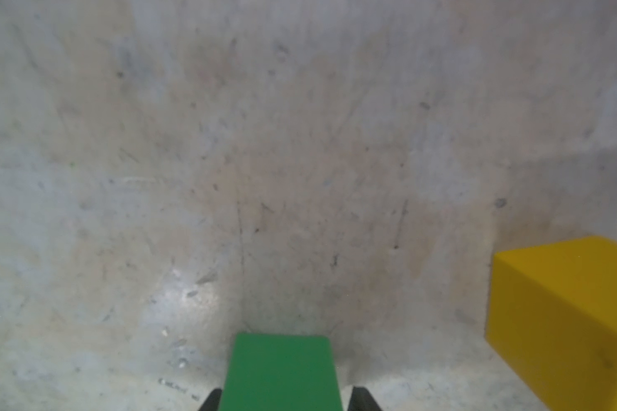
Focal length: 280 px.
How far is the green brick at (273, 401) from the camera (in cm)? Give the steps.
True span ≈ 3.1 cm
Opposite edges: (220, 401), (340, 401)
Span in pixels = 340 − 220 = 120 px
Distance = focal length × true span ÷ span in pixels = 280 × 3.1 ÷ 120 = 7.2 cm
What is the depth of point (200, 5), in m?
0.06
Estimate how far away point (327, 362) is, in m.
0.09
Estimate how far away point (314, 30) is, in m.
0.07
